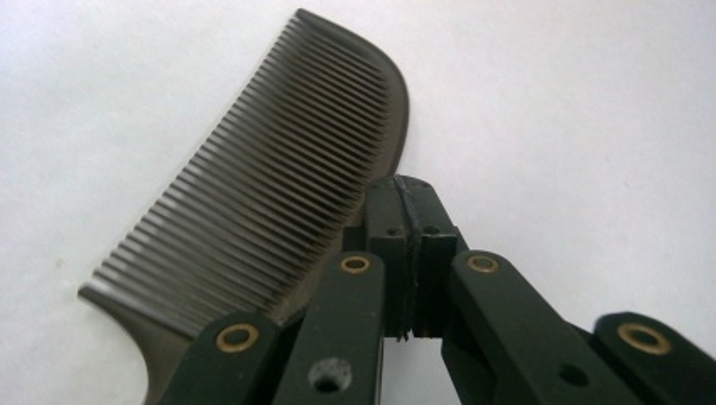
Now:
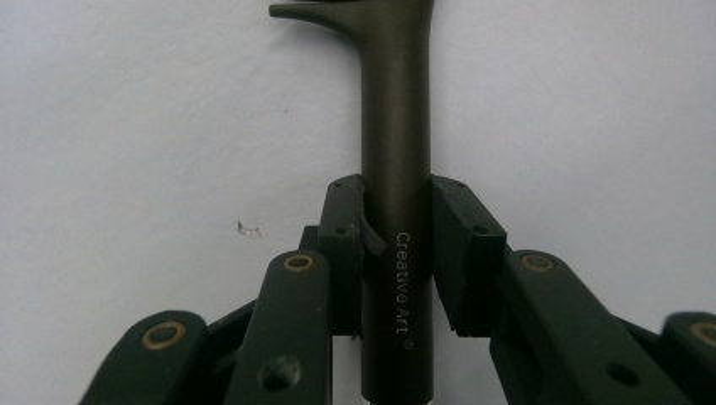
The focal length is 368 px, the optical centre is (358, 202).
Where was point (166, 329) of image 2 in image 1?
on the gripper
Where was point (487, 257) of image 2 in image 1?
on the gripper
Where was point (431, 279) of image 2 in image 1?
on the gripper
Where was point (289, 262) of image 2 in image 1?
on the gripper
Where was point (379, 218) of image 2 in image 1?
moved
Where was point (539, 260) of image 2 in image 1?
on the gripper
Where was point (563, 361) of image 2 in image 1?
on the gripper
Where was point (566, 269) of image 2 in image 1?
on the gripper
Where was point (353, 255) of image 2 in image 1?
on the gripper
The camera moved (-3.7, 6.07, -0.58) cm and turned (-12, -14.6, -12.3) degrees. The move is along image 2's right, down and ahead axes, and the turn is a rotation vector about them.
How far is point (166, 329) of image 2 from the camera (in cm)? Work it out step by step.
Same point in image 1: it moves with the camera, so can't triangulate
Depth by eye ~ 5.9 cm
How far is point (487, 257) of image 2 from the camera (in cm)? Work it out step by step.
Same point in image 1: it moves with the camera, so can't triangulate
Depth by eye ~ 7.2 cm
